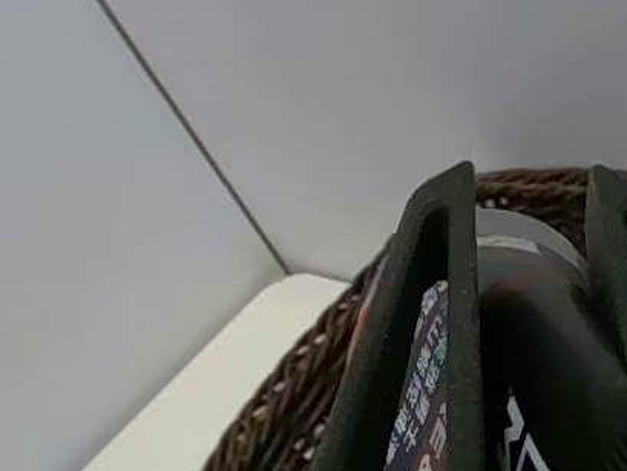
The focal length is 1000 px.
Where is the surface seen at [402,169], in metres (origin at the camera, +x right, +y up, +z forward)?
(0.043, 0.031, 0.466)

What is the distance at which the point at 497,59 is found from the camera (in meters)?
0.362

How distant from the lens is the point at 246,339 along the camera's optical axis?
2.093 ft

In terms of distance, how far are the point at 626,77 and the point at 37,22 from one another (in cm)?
34.2

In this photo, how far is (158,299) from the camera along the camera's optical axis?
0.624 meters

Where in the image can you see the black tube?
[543,459]

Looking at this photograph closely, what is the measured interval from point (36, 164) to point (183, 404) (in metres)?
0.166

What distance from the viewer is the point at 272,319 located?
639mm

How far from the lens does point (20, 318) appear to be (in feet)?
1.885

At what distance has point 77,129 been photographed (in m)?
0.574

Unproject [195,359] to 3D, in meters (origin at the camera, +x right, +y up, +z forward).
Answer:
(-0.072, -0.079, 0.646)

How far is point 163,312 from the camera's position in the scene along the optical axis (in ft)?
2.056

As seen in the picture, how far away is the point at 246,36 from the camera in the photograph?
482 mm

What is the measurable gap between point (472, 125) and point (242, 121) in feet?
0.596
